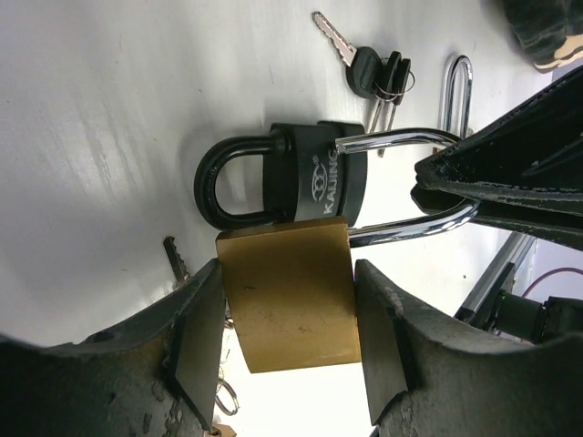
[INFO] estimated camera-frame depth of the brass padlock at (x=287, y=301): 13.7 cm
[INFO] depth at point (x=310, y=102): 18.4 cm
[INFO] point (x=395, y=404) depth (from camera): 8.6 cm
